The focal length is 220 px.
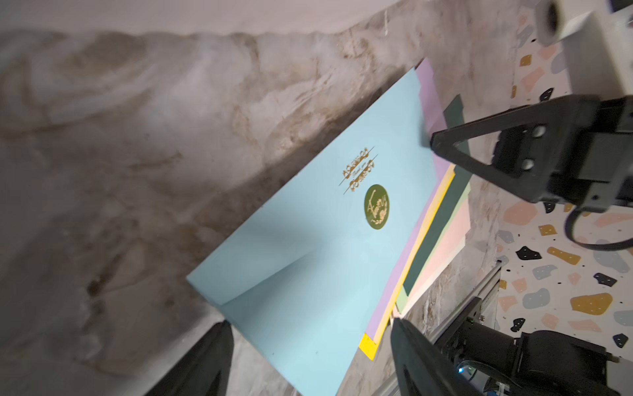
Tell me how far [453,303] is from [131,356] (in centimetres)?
39.9

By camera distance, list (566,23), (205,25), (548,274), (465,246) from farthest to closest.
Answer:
(548,274), (465,246), (566,23), (205,25)

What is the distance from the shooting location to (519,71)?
20.13 inches

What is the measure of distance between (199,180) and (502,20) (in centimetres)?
54.5

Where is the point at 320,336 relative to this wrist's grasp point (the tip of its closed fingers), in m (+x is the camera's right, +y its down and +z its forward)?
(0.004, 0.020, 0.033)

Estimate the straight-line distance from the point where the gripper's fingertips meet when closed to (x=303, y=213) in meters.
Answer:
0.055

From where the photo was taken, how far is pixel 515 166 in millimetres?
165

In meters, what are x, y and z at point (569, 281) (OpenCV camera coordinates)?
(0.559, 0.153, 0.481)

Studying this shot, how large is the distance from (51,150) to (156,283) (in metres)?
0.054

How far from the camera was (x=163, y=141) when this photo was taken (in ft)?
0.286

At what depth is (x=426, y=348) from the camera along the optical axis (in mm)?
74

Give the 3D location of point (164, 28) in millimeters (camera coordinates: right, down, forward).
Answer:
(-56, -63, 84)

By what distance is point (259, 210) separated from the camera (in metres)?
0.111

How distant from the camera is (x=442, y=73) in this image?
0.244 m

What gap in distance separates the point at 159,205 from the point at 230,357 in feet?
0.216

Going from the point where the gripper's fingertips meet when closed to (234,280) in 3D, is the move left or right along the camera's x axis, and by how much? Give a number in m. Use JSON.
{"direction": "left", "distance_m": 0.036}

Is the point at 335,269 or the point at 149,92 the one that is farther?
the point at 335,269

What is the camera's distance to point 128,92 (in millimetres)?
79

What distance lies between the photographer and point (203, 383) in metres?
0.072

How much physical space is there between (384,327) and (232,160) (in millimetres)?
190

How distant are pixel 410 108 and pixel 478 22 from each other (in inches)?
9.27

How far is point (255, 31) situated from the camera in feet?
0.350

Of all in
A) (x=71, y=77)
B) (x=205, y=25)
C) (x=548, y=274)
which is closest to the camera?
(x=71, y=77)

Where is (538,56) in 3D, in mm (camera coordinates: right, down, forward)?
(495, -306, 486)

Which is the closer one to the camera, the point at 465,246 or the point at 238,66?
the point at 238,66

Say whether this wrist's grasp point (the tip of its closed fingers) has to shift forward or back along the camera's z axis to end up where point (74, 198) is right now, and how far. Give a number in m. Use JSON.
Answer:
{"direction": "back", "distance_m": 0.022}

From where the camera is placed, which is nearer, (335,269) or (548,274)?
(335,269)
